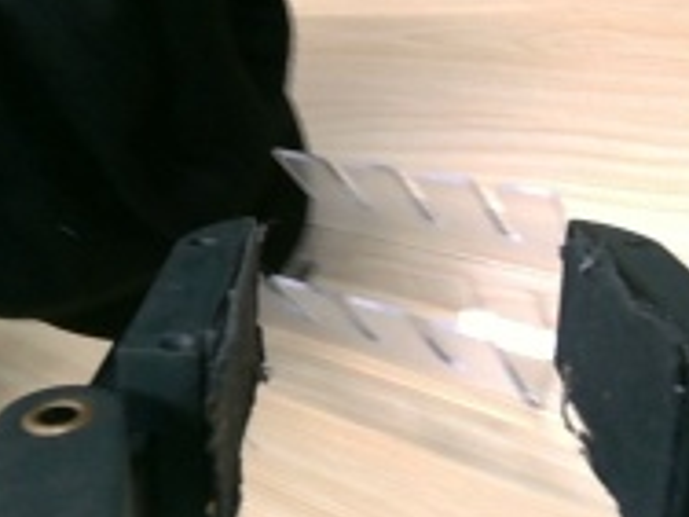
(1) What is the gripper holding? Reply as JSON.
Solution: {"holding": null}
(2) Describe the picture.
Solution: A gripper's two dark jaws are spread apart above a clear slotted rack on a light wood-grain surface, with something black at the upper left.
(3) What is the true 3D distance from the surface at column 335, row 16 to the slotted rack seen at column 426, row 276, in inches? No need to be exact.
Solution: About 9 inches apart.
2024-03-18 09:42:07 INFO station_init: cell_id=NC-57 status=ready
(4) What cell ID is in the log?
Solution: The cell ID in the log is NC-57.
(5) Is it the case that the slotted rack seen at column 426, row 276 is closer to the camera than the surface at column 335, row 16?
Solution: Yep
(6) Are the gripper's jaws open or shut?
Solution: Open
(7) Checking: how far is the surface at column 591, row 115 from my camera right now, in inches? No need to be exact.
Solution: The depth is 16 inches.
